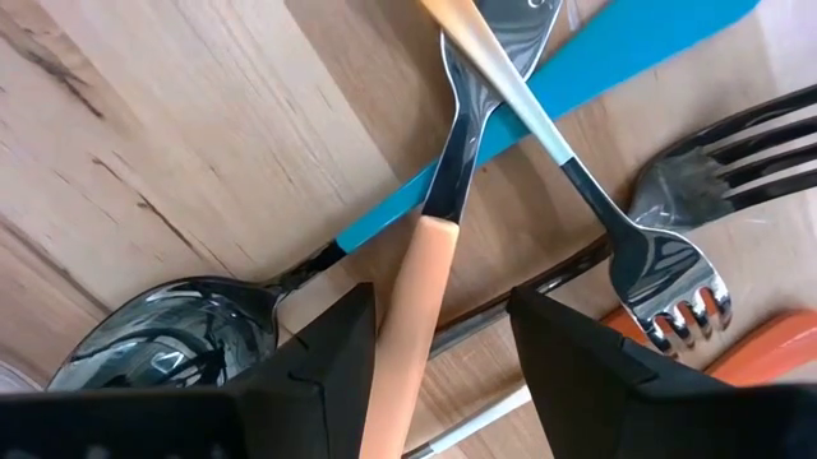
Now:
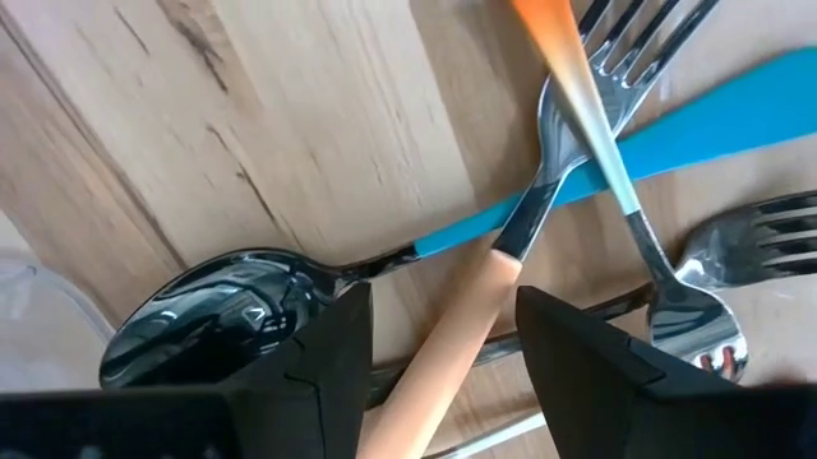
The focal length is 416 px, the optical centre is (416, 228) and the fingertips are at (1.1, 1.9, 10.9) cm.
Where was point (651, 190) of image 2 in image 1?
[583, 131]
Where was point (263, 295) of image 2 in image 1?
[181, 334]
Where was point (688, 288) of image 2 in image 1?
[649, 233]
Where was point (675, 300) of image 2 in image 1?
[637, 248]
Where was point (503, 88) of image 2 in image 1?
[395, 52]
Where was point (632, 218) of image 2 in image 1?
[567, 166]
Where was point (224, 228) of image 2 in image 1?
[139, 264]
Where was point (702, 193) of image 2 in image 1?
[645, 125]
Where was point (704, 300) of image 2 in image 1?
[668, 244]
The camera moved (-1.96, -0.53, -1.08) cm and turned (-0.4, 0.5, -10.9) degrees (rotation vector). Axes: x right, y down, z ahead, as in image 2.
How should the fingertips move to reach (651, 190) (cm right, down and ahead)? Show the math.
Same point in image 1: (583, 131)
Lens distortion: small
With the camera's turn undone = (583, 131) rotated by (0.4, -0.5, 10.9) degrees = (595, 161)
Parallax in x = 595 - 651 = -56 px
Pixels from centre = 595 - 416 = 179 px
Depth = (focal length * move right - pixels from centre * move ahead) / parallax = (416 * (-1.96) - 179 * (-1.08)) / (-56) = (-815.36 - (-193.32)) / (-56) = -622.04 / (-56) = 11.1 cm
Right of the camera = (x - centre x) * depth / focal length = (651 - 416) * 11.1 / 416 = 6.3 cm
Down from the camera = (y - centre y) * depth / focal length = (190 - 228) * 11.1 / 416 = -1.0 cm
Offset = (right, down, depth) - fingertips = (6.3, -1.0, 11.1) - (1.1, 1.9, 10.9) = (5.2, -2.9, 0.2) cm
Between the fingers? no
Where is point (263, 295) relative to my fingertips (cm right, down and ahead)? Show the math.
Same point in image 1: (181, 334)
Lens distortion: small
With the camera's turn undone = (181, 334) rotated by (0.4, -0.5, 10.9) degrees = (161, 285)
Parallax in x = 161 - 263 = -102 px
Pixels from centre = 161 - 416 = -255 px
Depth = (focal length * move right - pixels from centre * move ahead) / parallax = (416 * (-1.96) - (-255) * (-1.08)) / (-102) = (-815.36 - 275.4) / (-102) = -1090.76 / (-102) = 10.7 cm
Right of the camera = (x - centre x) * depth / focal length = (263 - 416) * 10.7 / 416 = -3.9 cm
Down from the camera = (y - centre y) * depth / focal length = (295 - 228) * 10.7 / 416 = 1.7 cm
Offset = (right, down, depth) - fingertips = (-3.9, 1.7, 10.7) - (1.1, 1.9, 10.9) = (-5.0, -0.2, -0.2) cm
Between the fingers? no
